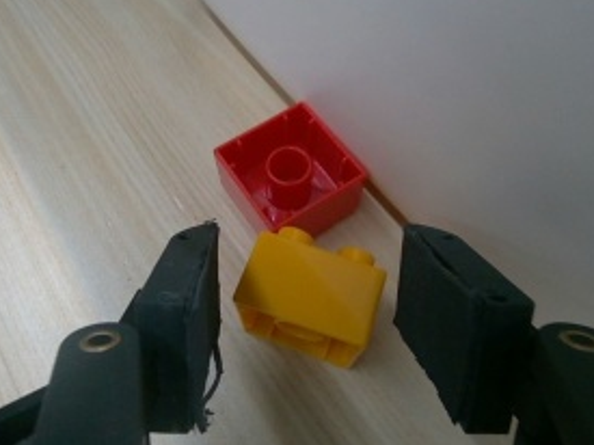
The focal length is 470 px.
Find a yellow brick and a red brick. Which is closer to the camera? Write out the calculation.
Yellow brick: at (309, 294), depth ≈ 10.6 cm
Red brick: at (288, 180), depth ≈ 13.9 cm
Comparison: 10.6 < 13.9
Closer to the camera: yellow brick
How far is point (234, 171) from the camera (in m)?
0.14
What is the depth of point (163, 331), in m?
0.07
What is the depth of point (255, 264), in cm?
11.0
